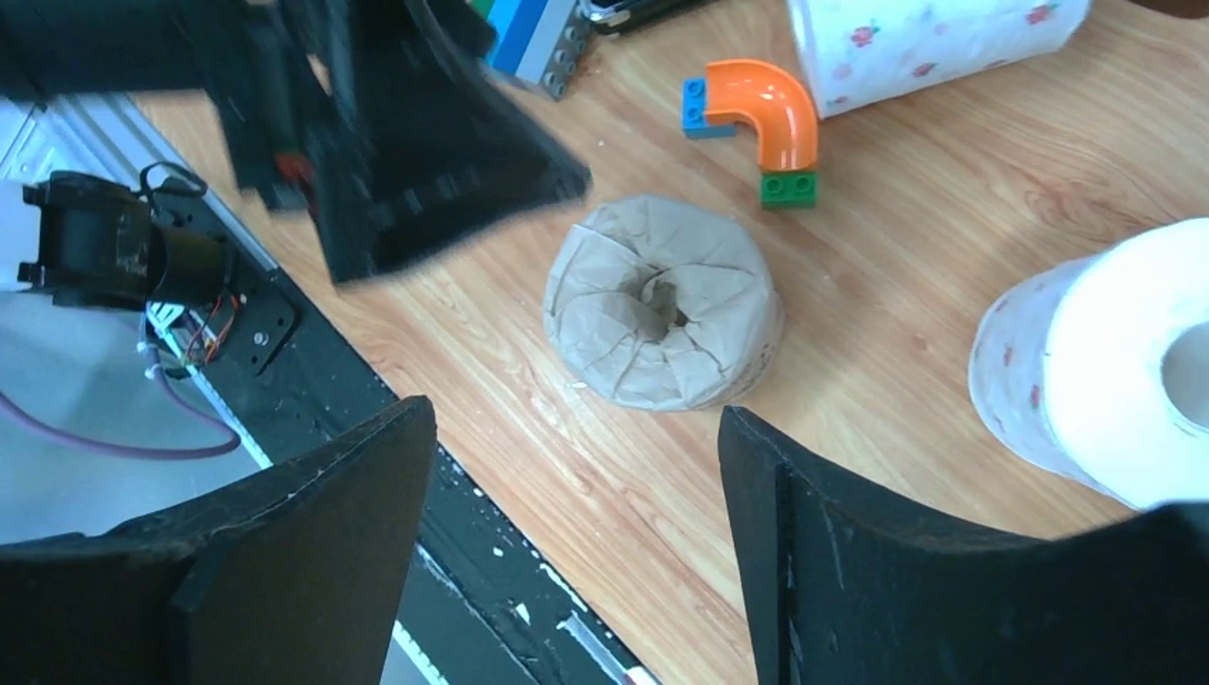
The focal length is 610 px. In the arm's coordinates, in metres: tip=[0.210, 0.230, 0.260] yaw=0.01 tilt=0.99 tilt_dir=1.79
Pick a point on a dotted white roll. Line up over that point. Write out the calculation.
Dotted white roll: at (1089, 360)
Spot straight below the gripper: (675, 401)
Error right in the picture: about 0.156 m
Error up in the picture: about 0.015 m
Picture right, in the arm's axes = (cos(yaw), sin(yaw)) = (cos(0.01), sin(0.01)) = (1.000, 0.010)
Picture up, in the arm's axes = (-sin(yaw), cos(yaw)) = (-0.010, 1.000)
Move = error right * picture right + error up * picture up = 0.156 * (1.000, 0.010) + 0.015 * (-0.010, 1.000) = (0.156, 0.017) m
Target = tip + move = (0.210, 0.230) + (0.156, 0.017) = (0.366, 0.247) m
Length of the move = sqrt(0.156^2 + 0.017^2) = 0.157 m
Already lined up (within 0.02 m)? 0.157 >= 0.02, so no
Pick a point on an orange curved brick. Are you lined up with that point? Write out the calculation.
Orange curved brick: at (757, 96)
Spot straight below the gripper: (675, 401)
Error right in the picture: about 0.035 m
Error up in the picture: about 0.172 m
Picture right, in the arm's axes = (cos(yaw), sin(yaw)) = (cos(0.01), sin(0.01)) = (1.000, 0.010)
Picture up, in the arm's axes = (-sin(yaw), cos(yaw)) = (-0.010, 1.000)
Move = error right * picture right + error up * picture up = 0.035 * (1.000, 0.010) + 0.172 * (-0.010, 1.000) = (0.033, 0.172) m
Target = tip + move = (0.210, 0.230) + (0.033, 0.172) = (0.243, 0.402) m
Length of the move = sqrt(0.033^2 + 0.172^2) = 0.175 m
Lined up (within 0.02 m)? 0.175 >= 0.02, so no
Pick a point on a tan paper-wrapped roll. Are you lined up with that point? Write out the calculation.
Tan paper-wrapped roll: at (665, 314)
Spot straight below the gripper: (675, 401)
Error right in the picture: about -0.010 m
Error up in the picture: about 0.042 m
Picture right, in the arm's axes = (cos(yaw), sin(yaw)) = (cos(0.01), sin(0.01)) = (1.000, 0.010)
Picture up, in the arm's axes = (-sin(yaw), cos(yaw)) = (-0.010, 1.000)
Move = error right * picture right + error up * picture up = -0.010 * (1.000, 0.010) + 0.042 * (-0.010, 1.000) = (-0.010, 0.042) m
Target = tip + move = (0.210, 0.230) + (-0.010, 0.042) = (0.200, 0.272) m
Length of the move = sqrt((-0.010)^2 + 0.042^2) = 0.043 m
Lined up (within 0.02 m)? 0.043 >= 0.02, so no
